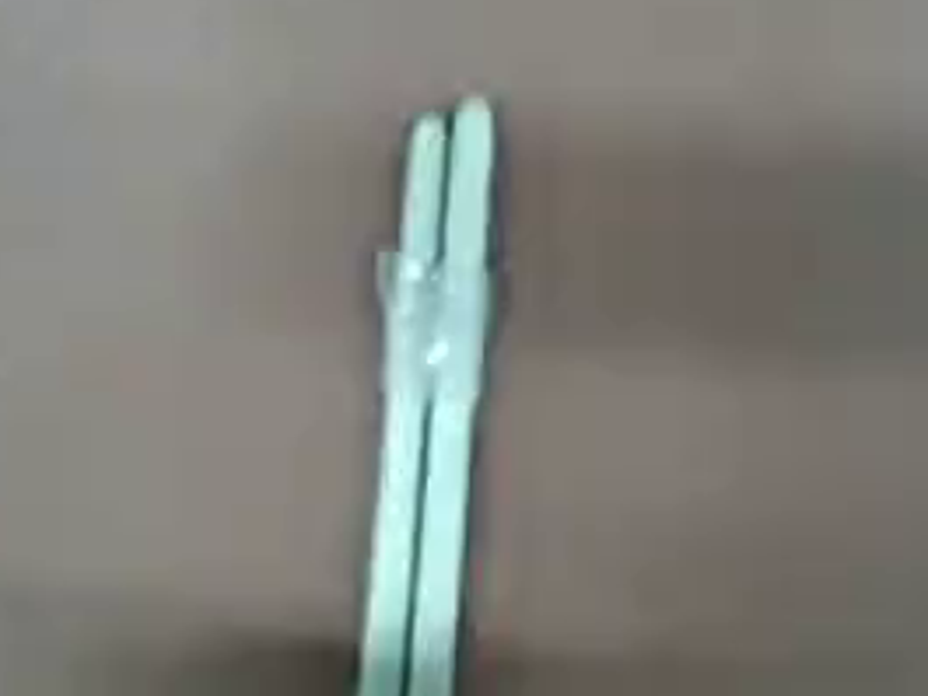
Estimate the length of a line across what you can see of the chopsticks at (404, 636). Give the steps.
True span ≈ 1.4 cm
Opposite edges: (361, 633), (462, 641)
Span in the image = √((462 - 361)² + (641 - 633)²) = 101 px
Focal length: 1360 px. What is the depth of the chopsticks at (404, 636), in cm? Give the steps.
Distance = focal length × true span / span in the image = 1360 × 1.4 / 101 = 18.9 cm
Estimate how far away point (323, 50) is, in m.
0.183
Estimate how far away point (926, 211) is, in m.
0.185
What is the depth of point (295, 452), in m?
0.191
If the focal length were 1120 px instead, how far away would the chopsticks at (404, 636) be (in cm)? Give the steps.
Distance = focal length × true span / span in the image = 1120 × 1.4 / 101 = 15.5 cm
